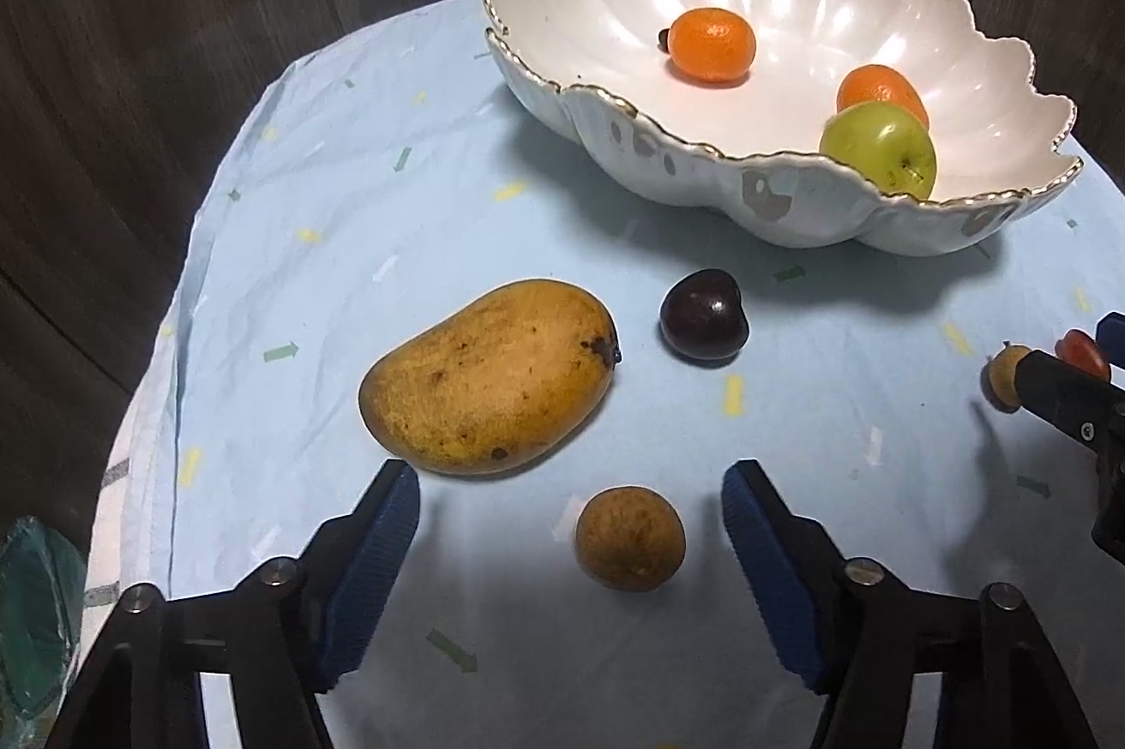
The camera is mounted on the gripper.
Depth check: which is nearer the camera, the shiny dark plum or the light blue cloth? Looks like the shiny dark plum.
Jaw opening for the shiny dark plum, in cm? Looks like 2.7 cm.
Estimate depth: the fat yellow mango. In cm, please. 13.2 cm, roughly.
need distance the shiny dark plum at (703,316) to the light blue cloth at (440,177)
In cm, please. It comes to 13.8 cm.
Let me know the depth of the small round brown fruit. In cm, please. 11.6 cm.
